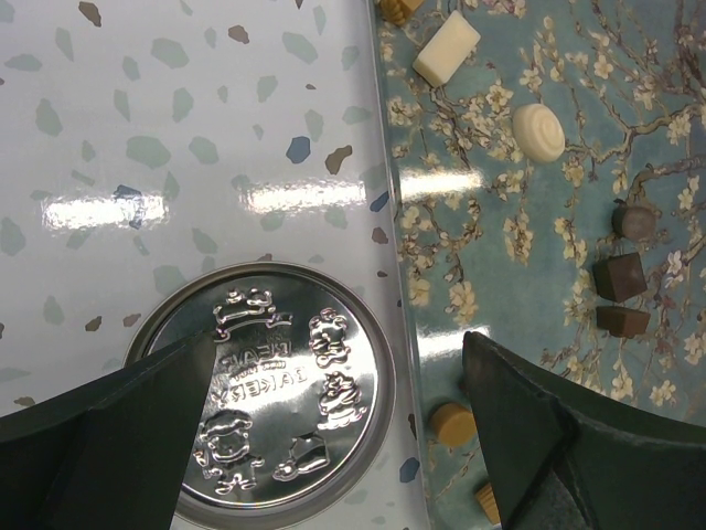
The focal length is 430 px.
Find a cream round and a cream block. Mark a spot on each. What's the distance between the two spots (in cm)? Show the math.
Cream round: pixel (539, 133), depth ≈ 25.3 cm
Cream block: pixel (447, 50), depth ≈ 23.1 cm
Offset in the image plane ≈ 7.0 cm
Depth offset = 25.3 - 23.1 = 2.2 cm
Total distance = √(offset in the image plane² + depth offset²) = √(7.0² + 2.2²) = 7.3 cm
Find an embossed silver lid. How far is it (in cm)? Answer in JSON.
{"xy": [277, 399], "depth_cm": 23.1}
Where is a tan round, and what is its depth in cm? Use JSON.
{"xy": [452, 422], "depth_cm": 23.8}
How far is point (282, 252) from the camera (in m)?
0.230
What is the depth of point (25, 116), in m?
0.194
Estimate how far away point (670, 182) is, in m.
0.300
